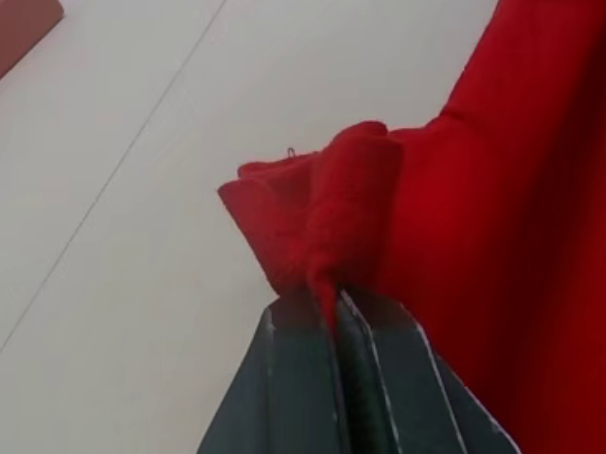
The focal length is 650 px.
Estimate depth: the surface at (279, 338). A rough figure will do. Write numbers in words.
three inches
What depth would a depth sensor at the camera report for the surface at (521, 91)? A rough figure will do. Write numbers in words.
seven inches
depth of the surface at (349, 323)
A rough figure will do. Write numbers in words.
three inches
Looking at this photo, is the surface at (565, 71) or the surface at (349, 444) farther from where the picture was taken?
the surface at (565, 71)
Depth check: which is nearer the camera, the surface at (338, 412) or the surface at (468, 138)?
the surface at (338, 412)
Find the real distance, not the image one, between the surface at (521, 91) and the surface at (468, 138). A rough figure will do. Write numbers in words.
one inch
